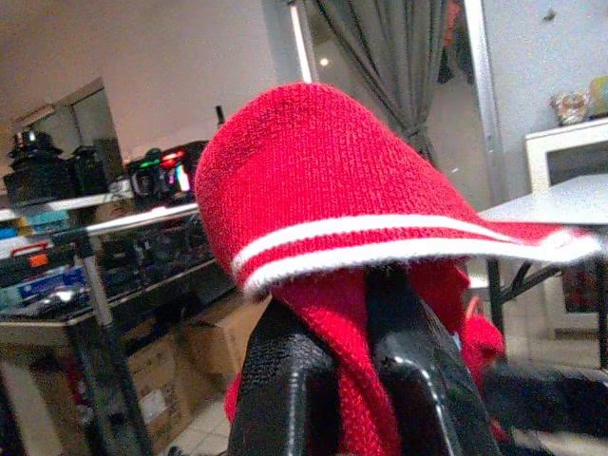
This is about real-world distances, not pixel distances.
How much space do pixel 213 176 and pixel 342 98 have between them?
1.28 inches

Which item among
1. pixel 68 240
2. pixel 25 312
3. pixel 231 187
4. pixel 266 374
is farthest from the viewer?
pixel 25 312

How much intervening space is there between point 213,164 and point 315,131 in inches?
0.95

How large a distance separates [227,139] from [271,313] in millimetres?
38

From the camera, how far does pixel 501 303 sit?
952 mm

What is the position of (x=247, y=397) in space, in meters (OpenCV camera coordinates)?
(-0.009, 0.025, 0.057)

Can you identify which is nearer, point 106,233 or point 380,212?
point 380,212

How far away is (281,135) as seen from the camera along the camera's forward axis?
0.076m

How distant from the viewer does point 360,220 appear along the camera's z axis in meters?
0.064

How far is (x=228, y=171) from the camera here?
80 millimetres

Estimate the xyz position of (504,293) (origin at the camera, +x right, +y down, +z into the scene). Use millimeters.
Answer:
(509, 163, 981)

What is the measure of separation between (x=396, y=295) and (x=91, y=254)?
815 mm

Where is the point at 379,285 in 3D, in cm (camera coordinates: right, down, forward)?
(1.3, 1.0, 7.1)

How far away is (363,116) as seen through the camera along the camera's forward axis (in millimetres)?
80

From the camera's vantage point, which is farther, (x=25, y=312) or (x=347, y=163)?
(x=25, y=312)

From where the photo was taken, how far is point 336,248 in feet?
0.201

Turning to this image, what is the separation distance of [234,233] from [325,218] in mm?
21

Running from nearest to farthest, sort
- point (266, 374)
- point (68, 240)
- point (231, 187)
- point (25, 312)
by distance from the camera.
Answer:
1. point (266, 374)
2. point (231, 187)
3. point (68, 240)
4. point (25, 312)

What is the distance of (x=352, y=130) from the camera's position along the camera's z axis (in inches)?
2.97

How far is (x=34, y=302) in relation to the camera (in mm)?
1003

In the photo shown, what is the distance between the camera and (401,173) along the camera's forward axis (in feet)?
0.227

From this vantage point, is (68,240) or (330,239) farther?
(68,240)
